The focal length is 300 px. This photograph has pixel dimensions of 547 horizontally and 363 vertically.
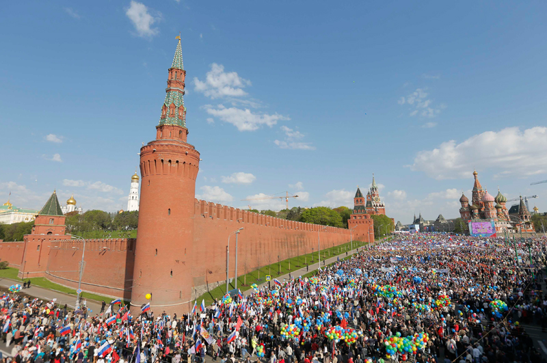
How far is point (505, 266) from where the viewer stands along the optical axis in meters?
30.0

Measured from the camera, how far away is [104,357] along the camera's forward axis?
14992mm

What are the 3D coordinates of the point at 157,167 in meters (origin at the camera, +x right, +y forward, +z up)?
(-11.26, 28.78, 1.33)

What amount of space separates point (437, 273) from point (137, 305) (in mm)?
28701

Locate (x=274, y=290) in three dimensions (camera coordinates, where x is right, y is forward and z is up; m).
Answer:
(0.09, 24.72, -9.13)

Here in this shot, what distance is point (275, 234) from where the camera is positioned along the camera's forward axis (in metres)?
50.6

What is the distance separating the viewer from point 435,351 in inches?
598

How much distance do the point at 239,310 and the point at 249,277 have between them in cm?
1765

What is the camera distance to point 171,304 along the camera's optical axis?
26281 mm

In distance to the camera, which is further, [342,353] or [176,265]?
[176,265]

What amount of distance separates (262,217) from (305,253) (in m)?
19.0

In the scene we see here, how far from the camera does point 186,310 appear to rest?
1068 inches

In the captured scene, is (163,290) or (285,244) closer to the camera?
(163,290)

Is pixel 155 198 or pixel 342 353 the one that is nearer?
pixel 342 353

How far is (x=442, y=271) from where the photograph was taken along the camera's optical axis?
29531mm

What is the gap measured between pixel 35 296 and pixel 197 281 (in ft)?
71.8

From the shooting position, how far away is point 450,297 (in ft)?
74.8

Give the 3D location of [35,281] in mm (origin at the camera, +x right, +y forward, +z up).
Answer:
(-37658, 46969, -15930)

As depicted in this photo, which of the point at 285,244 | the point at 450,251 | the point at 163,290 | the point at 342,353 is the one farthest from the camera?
the point at 285,244

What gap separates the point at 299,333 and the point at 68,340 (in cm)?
1448

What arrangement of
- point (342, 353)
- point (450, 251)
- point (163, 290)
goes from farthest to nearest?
point (450, 251) → point (163, 290) → point (342, 353)

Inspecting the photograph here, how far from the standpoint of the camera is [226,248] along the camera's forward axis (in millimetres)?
37188

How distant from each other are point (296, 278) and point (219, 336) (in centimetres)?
2076
